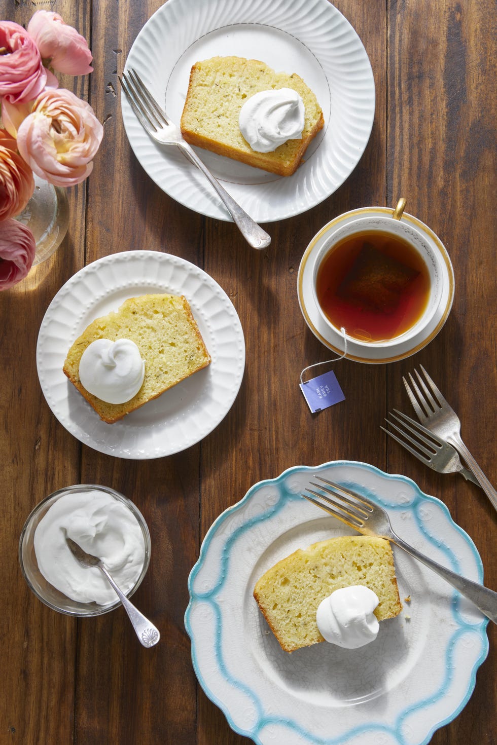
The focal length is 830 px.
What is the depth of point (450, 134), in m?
0.678
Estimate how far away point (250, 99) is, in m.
0.640
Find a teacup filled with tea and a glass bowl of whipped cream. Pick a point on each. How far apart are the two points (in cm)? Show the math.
Teacup filled with tea: at (378, 280), depth: about 63.7 cm
Glass bowl of whipped cream: at (96, 537), depth: about 62.5 cm
Offset across the image: about 29.1 cm
Depth offset = 63.7 - 62.5 = 1.2 cm
Straight-line distance = sqrt(offset across the image^2 + depth offset^2) = sqrt(29.1^2 + 1.2^2) = 29.1 cm
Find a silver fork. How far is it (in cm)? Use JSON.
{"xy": [176, 139], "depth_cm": 64.9}
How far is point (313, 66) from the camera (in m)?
0.661
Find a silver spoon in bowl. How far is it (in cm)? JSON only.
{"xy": [132, 611], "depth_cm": 61.2}
